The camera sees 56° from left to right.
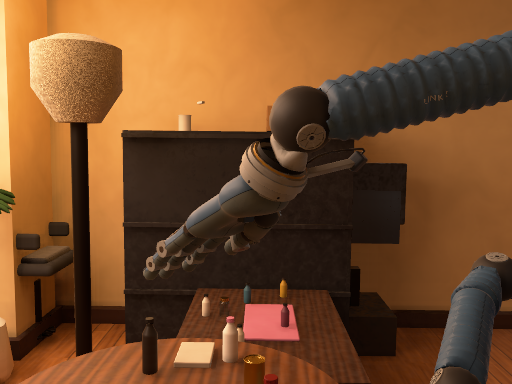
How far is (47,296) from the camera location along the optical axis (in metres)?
4.010

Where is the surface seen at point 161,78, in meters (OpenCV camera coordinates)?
(-0.799, -0.959, 4.079)

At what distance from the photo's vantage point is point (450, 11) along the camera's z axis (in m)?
4.010

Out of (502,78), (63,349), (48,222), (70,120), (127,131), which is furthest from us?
(48,222)

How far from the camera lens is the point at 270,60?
4.058 metres

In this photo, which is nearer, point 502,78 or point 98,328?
point 502,78

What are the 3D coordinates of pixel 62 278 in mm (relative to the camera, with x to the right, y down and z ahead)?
(-1703, 761, 4248)

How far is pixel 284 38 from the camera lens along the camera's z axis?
4.040 m

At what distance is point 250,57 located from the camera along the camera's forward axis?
4057mm

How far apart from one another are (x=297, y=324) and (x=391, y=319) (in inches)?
44.82

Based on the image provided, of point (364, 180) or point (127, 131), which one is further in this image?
point (364, 180)

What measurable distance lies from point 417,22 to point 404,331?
259.6cm

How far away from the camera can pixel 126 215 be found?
338.2 cm

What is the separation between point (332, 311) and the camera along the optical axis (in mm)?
2975

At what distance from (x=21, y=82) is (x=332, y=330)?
278.9cm

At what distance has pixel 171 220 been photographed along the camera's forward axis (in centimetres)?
338.3

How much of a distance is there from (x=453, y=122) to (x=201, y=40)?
2239 millimetres

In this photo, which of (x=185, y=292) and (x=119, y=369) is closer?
(x=119, y=369)

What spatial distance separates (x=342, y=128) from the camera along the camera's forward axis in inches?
22.01

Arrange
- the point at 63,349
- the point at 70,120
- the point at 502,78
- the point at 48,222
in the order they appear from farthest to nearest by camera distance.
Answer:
1. the point at 48,222
2. the point at 63,349
3. the point at 70,120
4. the point at 502,78

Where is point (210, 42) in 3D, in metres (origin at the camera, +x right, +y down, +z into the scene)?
(-0.382, -1.254, 4.048)

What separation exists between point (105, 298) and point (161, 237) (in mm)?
1256

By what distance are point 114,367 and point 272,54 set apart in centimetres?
301.8
